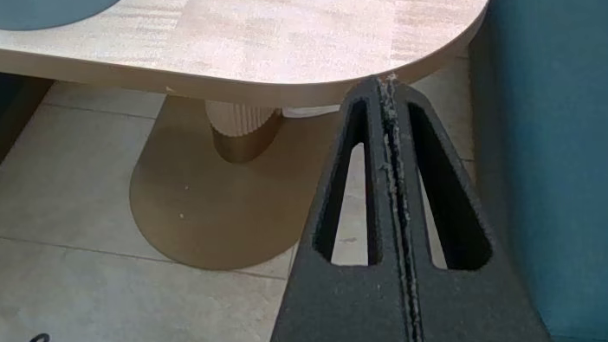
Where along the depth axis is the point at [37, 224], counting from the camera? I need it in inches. The point at [37, 224] sits about 44.1 inches away.
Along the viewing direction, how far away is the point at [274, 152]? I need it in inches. Maybe 47.5 inches.
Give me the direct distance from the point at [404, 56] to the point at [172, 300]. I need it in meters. That's roughly 0.821 meters.
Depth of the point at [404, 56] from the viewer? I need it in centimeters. Depth: 33.1 centimeters.
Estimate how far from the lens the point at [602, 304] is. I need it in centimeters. It's 57.1 centimeters away.
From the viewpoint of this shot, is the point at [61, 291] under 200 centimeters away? yep
